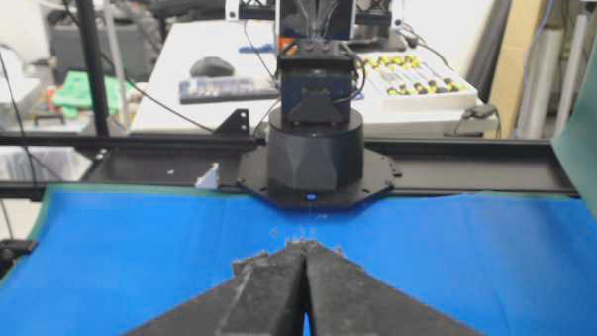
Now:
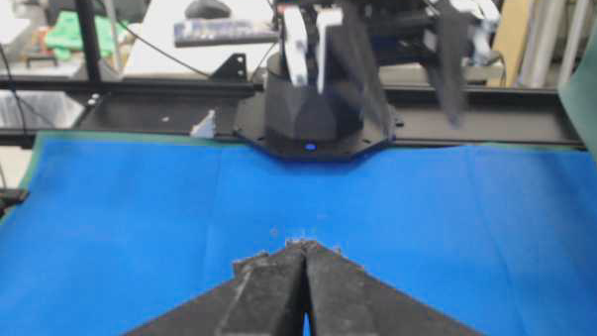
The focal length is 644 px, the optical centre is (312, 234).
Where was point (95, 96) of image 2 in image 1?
[103, 151]
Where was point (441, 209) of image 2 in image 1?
[439, 256]
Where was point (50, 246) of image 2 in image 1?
[58, 294]
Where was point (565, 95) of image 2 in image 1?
[558, 146]
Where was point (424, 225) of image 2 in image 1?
[422, 271]
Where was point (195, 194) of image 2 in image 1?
[199, 243]
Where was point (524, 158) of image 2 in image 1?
[519, 205]
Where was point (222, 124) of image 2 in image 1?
[225, 176]
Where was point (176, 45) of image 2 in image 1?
[181, 102]
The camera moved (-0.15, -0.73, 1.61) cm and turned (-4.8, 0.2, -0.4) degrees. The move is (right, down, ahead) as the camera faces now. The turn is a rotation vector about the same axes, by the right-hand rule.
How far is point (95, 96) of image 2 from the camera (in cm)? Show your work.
Same point in image 1: (103, 151)
Lens distortion: small
Corrected for the turn = (103, 151) rotated by (4.8, -0.2, 0.4) degrees = (98, 94)
Disparity in x = 98 - 95 = 3 px, too small to triangulate
Depth by eye ~ 88.9 cm
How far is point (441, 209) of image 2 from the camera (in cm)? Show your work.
Same point in image 1: (439, 256)
Lens distortion: small
Corrected for the turn = (439, 256) rotated by (4.8, -0.2, 0.4) degrees = (437, 203)
Disparity in y = 203 - 209 = -6 px, too small to triangulate
Depth by eye ~ 68.2 cm
